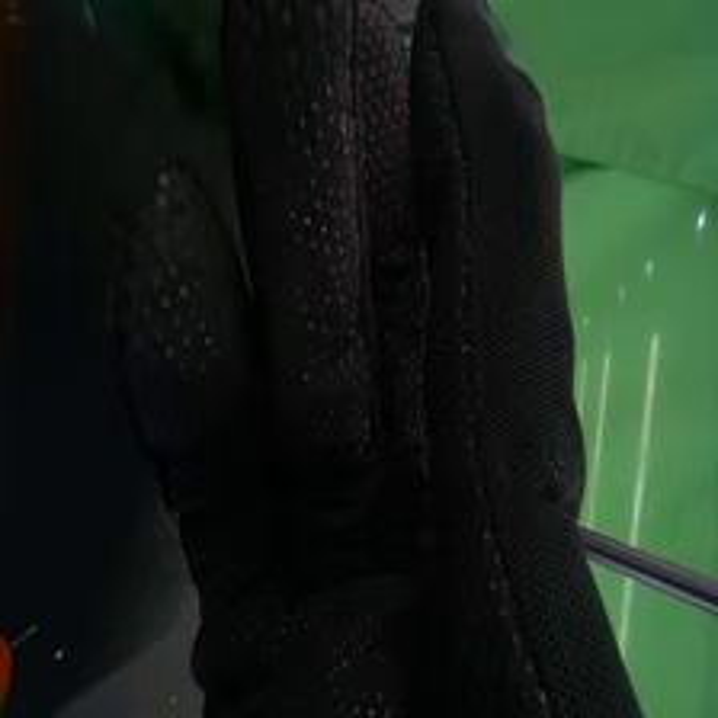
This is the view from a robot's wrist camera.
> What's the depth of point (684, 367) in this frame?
about 100.9 cm
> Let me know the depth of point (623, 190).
about 109.8 cm
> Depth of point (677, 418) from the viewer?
about 100.2 cm
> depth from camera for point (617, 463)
about 105.4 cm
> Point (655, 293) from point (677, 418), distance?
about 20.9 cm
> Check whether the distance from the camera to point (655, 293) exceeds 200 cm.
no
